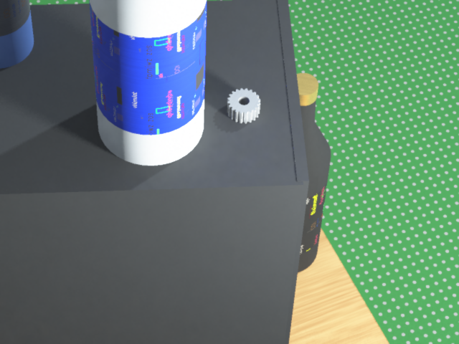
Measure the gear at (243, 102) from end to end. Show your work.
Real size ≈ 2.8 cm
Opposite edges: (243, 89), (243, 122)
Apparent size = 122 − 89 = 33 px
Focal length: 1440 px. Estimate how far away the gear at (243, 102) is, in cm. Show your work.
Depth = focal length × real size / apparent size = 1440 × 2.8 / 33 = 122.2 cm
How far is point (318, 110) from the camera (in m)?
3.043
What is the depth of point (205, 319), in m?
1.326
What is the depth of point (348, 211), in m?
2.888
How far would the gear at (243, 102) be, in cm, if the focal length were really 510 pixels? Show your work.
Depth = focal length × real size / apparent size = 510 × 2.8 / 33 = 43.3 cm
